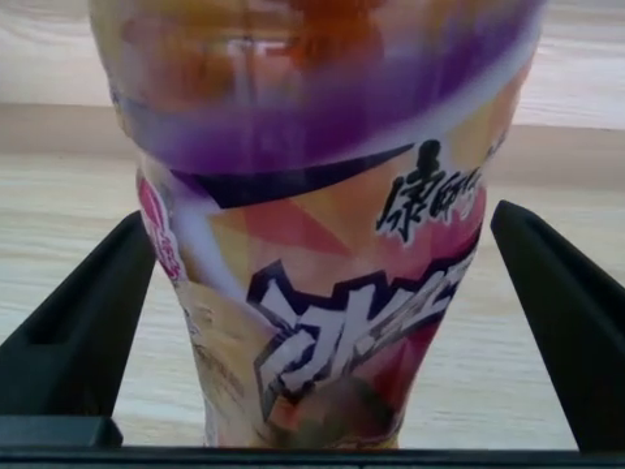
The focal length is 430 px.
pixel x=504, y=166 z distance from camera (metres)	0.353
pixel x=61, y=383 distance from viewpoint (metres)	0.067
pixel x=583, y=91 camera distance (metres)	0.390
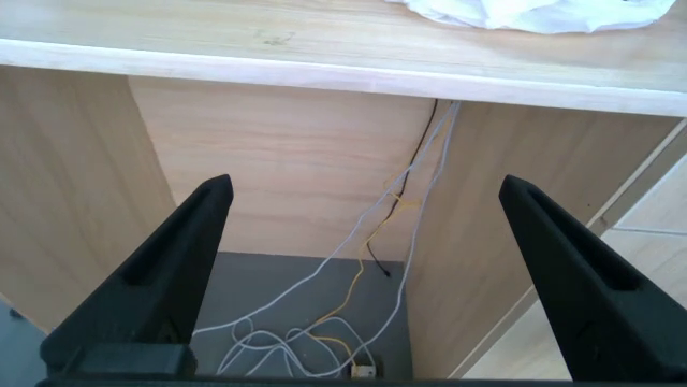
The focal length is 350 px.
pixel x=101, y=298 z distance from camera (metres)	0.080
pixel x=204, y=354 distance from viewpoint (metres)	1.008
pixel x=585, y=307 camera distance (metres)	0.088
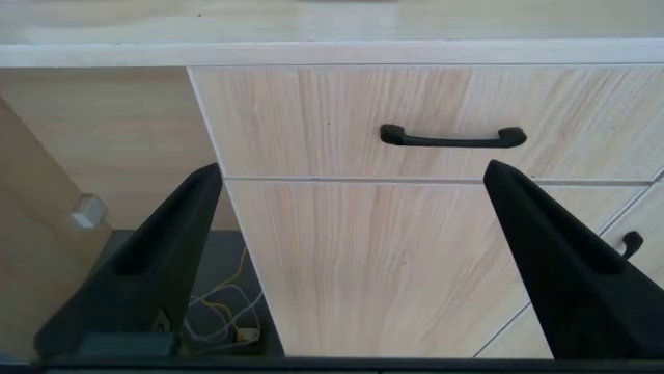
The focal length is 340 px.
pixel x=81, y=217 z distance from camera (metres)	1.101
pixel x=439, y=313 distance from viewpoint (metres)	0.668
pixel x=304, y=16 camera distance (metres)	0.284
